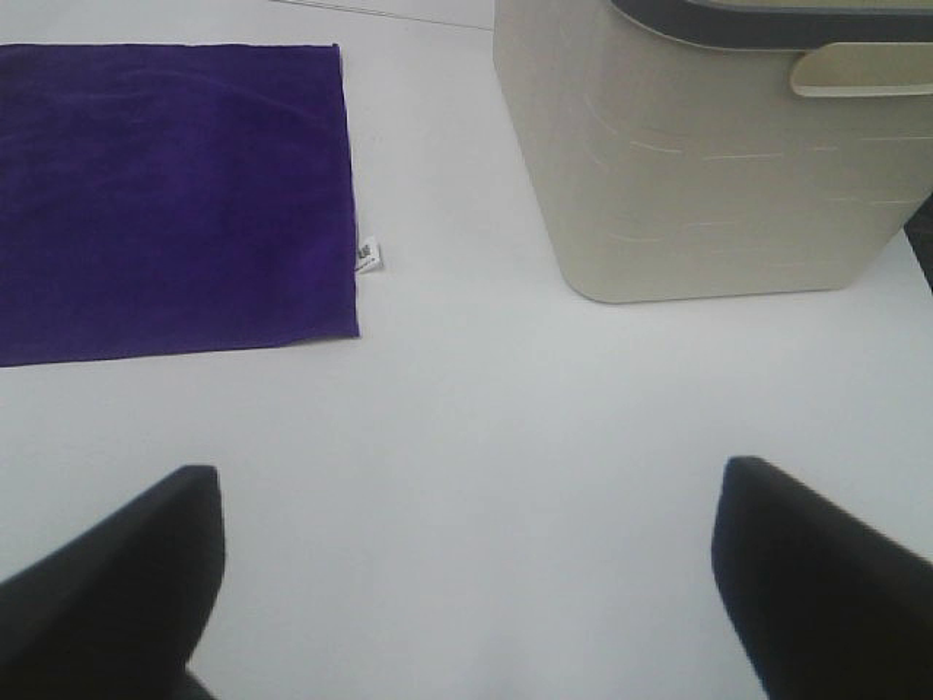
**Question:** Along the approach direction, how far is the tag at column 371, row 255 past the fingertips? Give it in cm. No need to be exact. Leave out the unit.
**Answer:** 36

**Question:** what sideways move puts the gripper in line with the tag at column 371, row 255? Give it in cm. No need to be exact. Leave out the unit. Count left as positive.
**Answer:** 5

